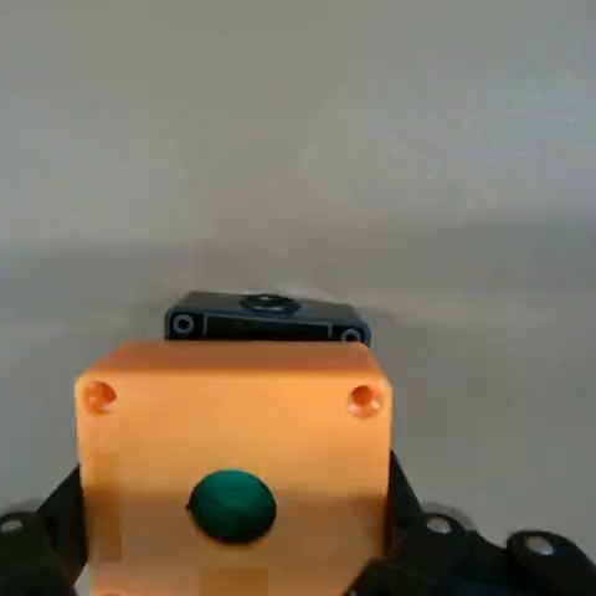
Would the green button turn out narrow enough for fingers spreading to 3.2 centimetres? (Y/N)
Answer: Y
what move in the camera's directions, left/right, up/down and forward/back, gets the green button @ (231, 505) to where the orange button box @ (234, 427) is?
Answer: right: 0.1 centimetres, up: 2.0 centimetres and back: 0.2 centimetres
